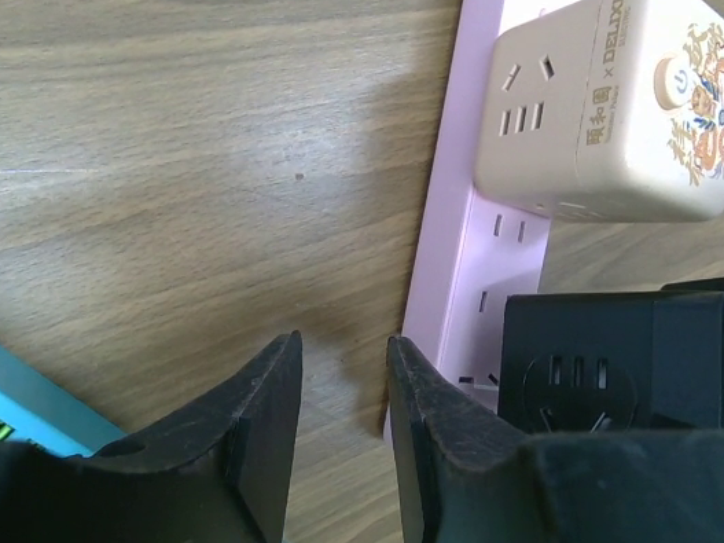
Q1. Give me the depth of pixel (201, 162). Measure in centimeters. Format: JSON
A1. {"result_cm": 18.0}

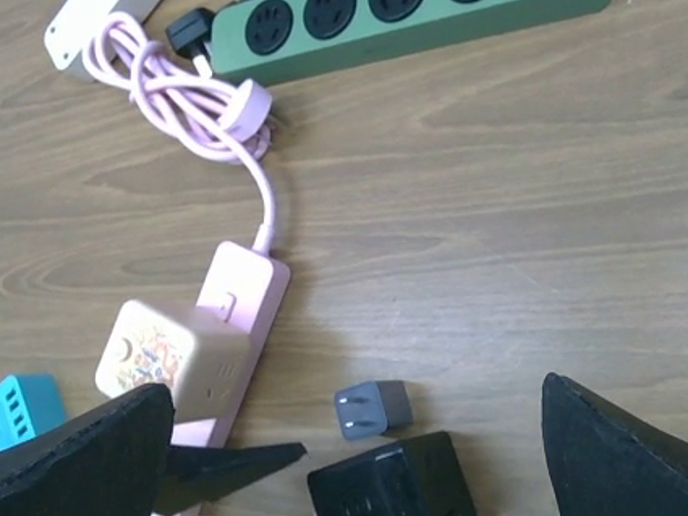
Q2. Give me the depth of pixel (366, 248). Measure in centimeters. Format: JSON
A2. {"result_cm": 38.6}

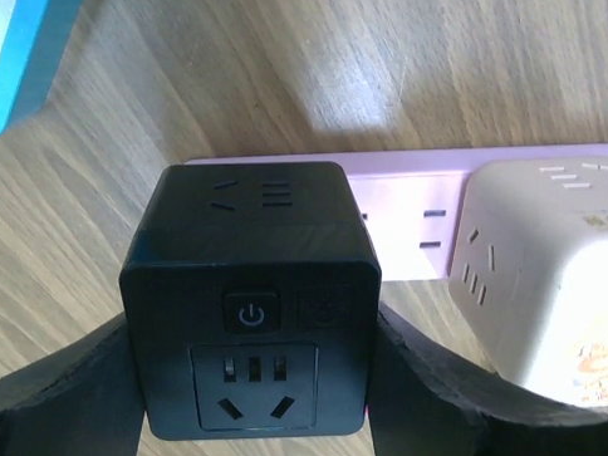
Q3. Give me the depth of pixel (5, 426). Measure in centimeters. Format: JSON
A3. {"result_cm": 6.4}

